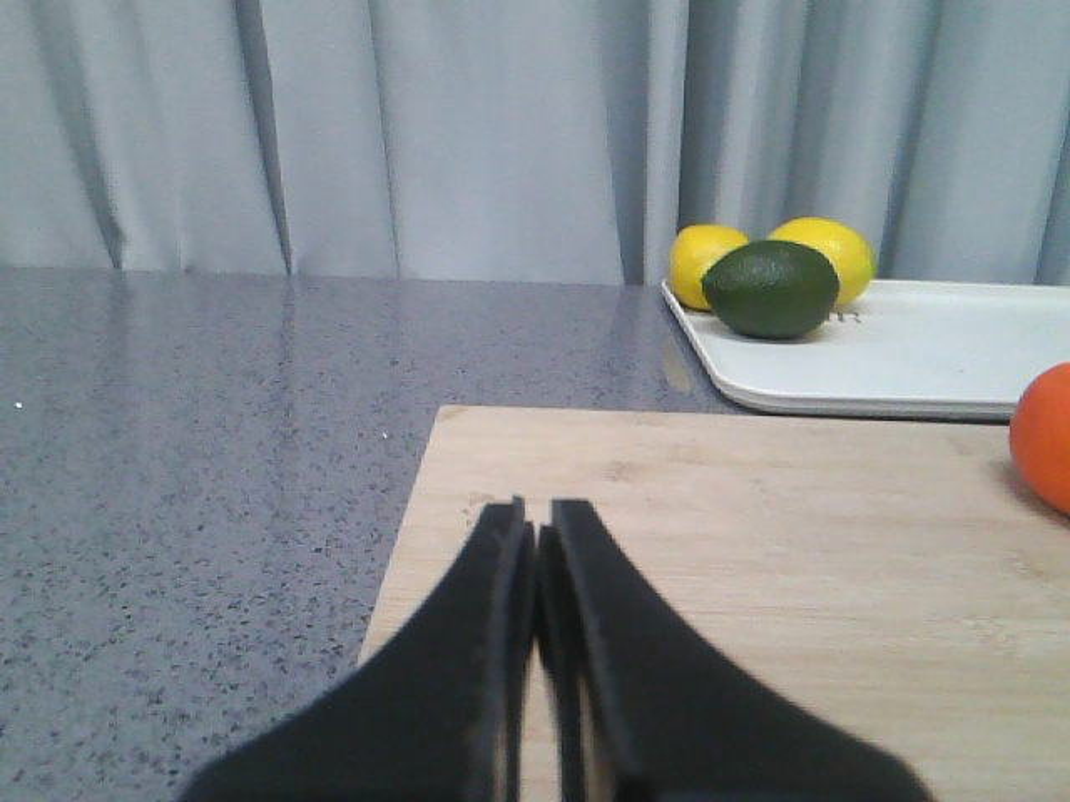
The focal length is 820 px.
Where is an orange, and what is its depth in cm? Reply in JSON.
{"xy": [1042, 413], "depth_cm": 30.8}
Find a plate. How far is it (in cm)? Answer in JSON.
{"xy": [920, 350], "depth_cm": 54.2}
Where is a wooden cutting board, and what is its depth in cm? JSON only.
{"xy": [875, 563], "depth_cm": 27.4}
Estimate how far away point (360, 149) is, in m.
0.654
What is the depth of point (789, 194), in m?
0.732
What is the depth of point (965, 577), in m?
0.268
